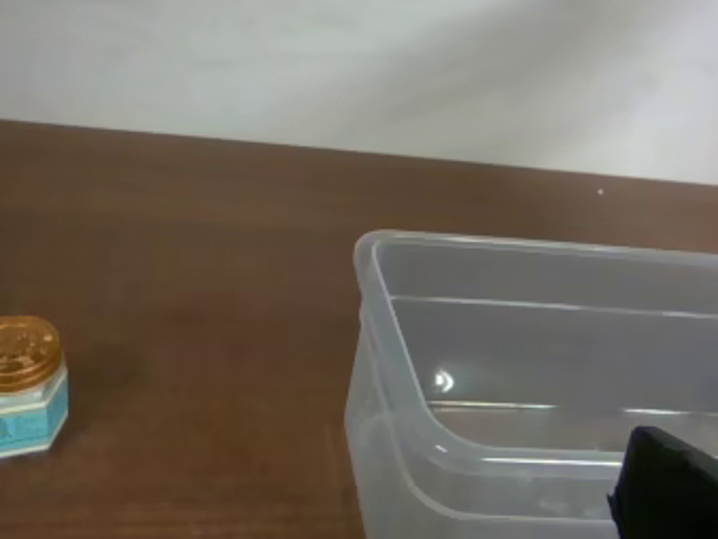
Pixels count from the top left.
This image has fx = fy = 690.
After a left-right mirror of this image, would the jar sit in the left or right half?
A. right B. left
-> A
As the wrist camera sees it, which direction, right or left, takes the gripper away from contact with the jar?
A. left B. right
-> B
